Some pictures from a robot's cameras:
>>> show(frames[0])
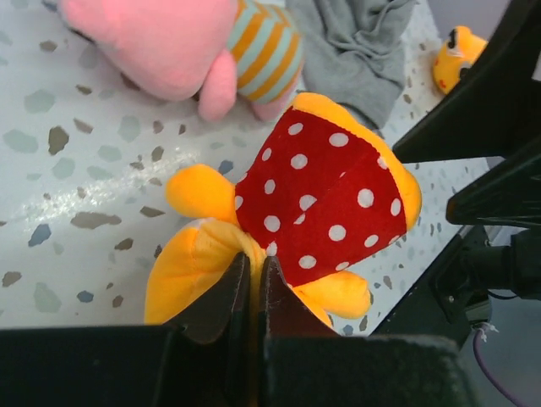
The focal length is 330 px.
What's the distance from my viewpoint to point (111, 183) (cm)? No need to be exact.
Approximately 24cm
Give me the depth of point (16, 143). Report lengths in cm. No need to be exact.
Approximately 21cm
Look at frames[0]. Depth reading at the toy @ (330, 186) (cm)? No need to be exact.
Approximately 15cm
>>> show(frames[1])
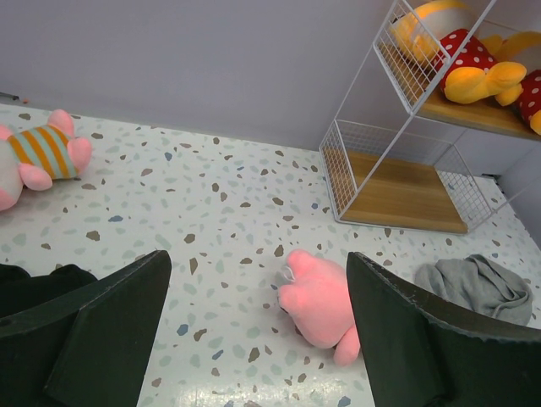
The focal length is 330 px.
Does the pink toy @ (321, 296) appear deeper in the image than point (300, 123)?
No
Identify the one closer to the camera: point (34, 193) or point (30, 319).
Point (30, 319)
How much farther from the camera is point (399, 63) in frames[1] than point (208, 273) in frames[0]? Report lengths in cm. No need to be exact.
35cm
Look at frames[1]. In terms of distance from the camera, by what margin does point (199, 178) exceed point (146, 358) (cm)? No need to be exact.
Approximately 45cm
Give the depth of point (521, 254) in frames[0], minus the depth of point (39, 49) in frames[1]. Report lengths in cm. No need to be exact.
-9cm
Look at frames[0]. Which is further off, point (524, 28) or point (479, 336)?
Point (479, 336)
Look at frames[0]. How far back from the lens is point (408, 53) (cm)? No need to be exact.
Approximately 54cm
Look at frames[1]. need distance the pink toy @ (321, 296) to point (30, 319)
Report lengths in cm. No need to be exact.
Approximately 36cm
